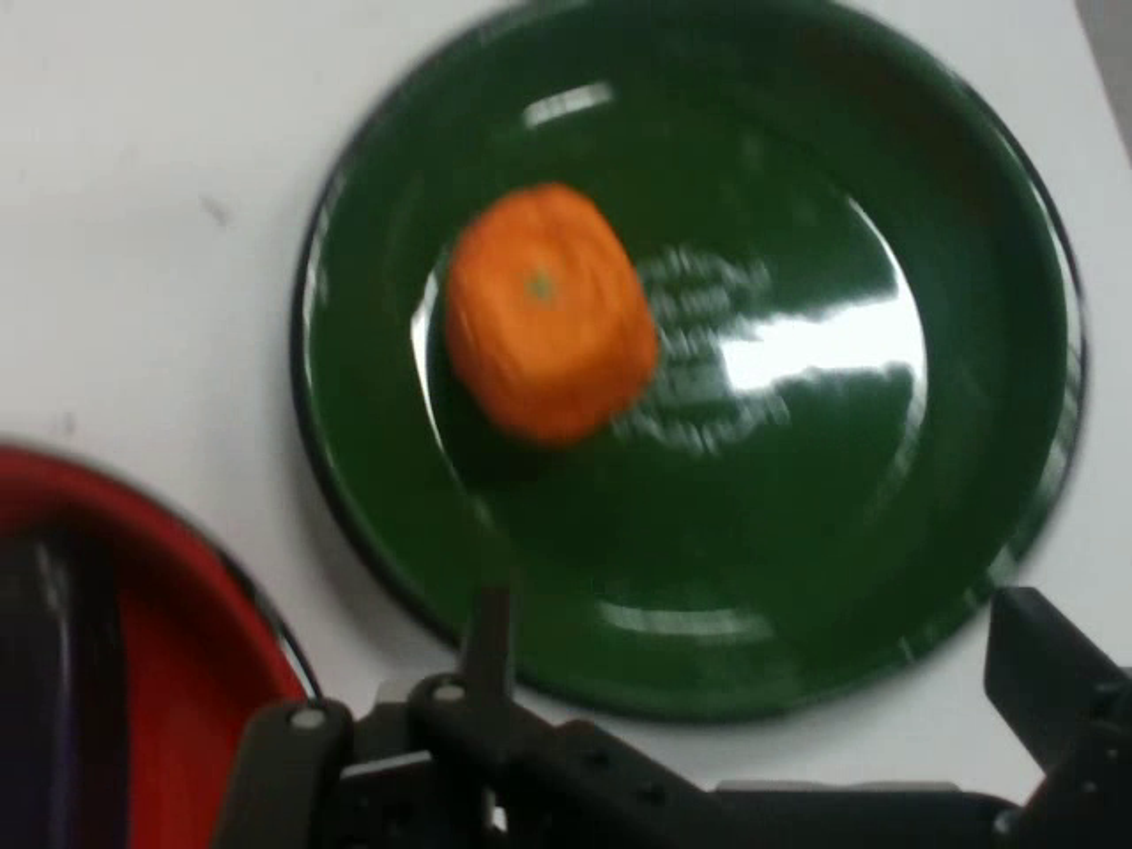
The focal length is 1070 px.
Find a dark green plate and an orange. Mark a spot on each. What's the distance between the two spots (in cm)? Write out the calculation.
Dark green plate: pixel (849, 533), depth ≈ 31.3 cm
Orange: pixel (547, 312), depth ≈ 28.5 cm
Gap in the image plane ≈ 10.7 cm
Depth gap = 31.3 - 28.5 = 2.8 cm
Straight-line distance = sqrt(gap in the image plane^2 + depth gap^2) = sqrt(10.7^2 + 2.8^2) = 11.1 cm
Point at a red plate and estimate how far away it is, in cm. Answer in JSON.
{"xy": [160, 600], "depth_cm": 29.3}
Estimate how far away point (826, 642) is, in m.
0.296
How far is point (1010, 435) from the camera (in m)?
0.316
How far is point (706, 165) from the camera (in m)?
0.346
